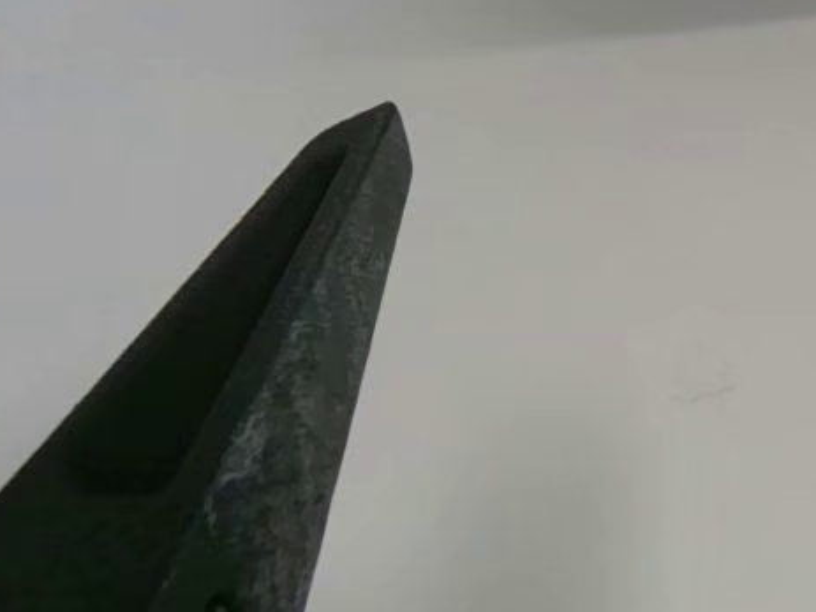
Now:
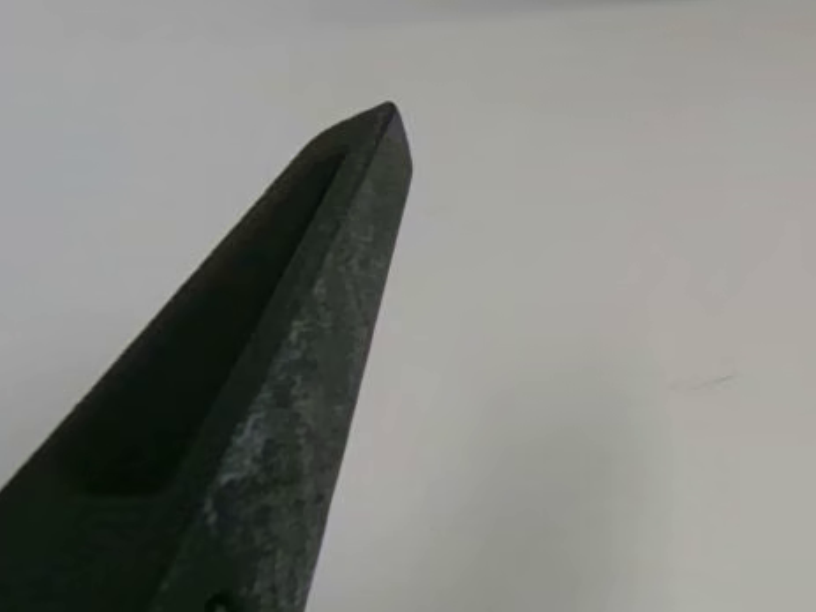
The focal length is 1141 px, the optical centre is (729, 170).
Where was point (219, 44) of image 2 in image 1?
[239, 81]
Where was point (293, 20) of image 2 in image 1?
[310, 57]
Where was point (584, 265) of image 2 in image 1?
[590, 285]
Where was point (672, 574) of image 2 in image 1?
[678, 578]
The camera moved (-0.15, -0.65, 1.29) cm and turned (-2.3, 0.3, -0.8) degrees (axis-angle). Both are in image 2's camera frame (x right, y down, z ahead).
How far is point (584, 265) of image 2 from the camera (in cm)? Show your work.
Match in image 1: (590, 285)
Lens distortion: small
With the camera's turn undone = (590, 285) rotated by (2.3, -0.3, 0.8) degrees = (583, 237)
Disparity in y = 237 - 265 = -28 px
Pixels from centre = 237 - 170 = 67 px
Depth = (focal length * move down - pixels from centre * move ahead) / disparity = (1141 * (-0.65) - 67 * 1.29) / (-28) = (-741.65 - 86.43) / (-28) = -828.08 / (-28) = 29.6 cm
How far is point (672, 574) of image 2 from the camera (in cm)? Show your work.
Match in image 1: (678, 578)
Lens distortion: small
With the camera's turn undone = (678, 578) rotated by (2.3, -0.3, 0.8) degrees = (667, 526)
Disparity in y = 526 - 574 = -48 px
Pixels from centre = 526 - 170 = 356 px
Depth = (focal length * move down - pixels from centre * move ahead) / disparity = (1141 * (-0.65) - 356 * 1.29) / (-48) = (-741.65 - 459.24) / (-48) = -1200.89 / (-48) = 25.0 cm
